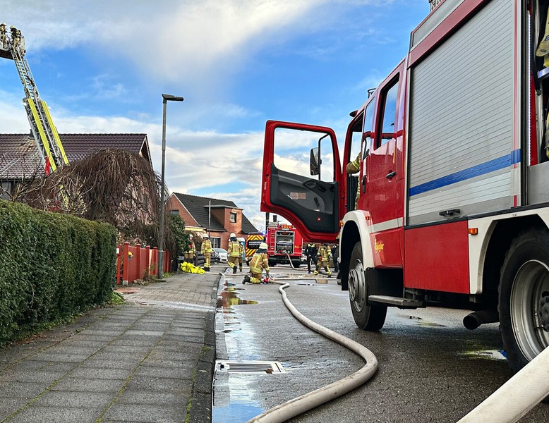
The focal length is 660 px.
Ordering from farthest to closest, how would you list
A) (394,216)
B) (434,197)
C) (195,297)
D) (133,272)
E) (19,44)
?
(19,44), (133,272), (195,297), (394,216), (434,197)

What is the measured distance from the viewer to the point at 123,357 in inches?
225

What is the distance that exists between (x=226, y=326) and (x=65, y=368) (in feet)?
14.8

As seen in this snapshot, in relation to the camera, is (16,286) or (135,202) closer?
(16,286)

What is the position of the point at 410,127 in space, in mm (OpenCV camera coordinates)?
(1325, -815, 6363)

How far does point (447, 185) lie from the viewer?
213 inches

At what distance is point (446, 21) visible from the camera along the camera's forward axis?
556 centimetres

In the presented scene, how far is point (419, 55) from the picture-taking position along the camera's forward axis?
6189 mm

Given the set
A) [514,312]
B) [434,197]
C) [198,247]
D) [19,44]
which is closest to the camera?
[514,312]

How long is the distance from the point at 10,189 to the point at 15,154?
9139 mm

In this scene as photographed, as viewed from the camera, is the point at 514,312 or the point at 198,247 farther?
the point at 198,247

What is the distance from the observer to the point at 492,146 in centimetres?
469

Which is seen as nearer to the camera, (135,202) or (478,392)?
(478,392)

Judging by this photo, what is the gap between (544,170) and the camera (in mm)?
4127

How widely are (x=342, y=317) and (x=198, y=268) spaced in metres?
23.7

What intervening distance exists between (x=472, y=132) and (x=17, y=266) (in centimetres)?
422

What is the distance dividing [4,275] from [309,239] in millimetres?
5352

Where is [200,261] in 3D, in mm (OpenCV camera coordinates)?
(-5381, 3602, 47594)

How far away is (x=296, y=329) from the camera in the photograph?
8767mm

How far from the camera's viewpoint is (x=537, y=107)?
427 cm

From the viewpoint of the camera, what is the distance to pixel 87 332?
24.0ft

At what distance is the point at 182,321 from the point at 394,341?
3.11 m

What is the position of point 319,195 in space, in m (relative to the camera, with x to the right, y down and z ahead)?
(0.69, -0.24, 10.03)
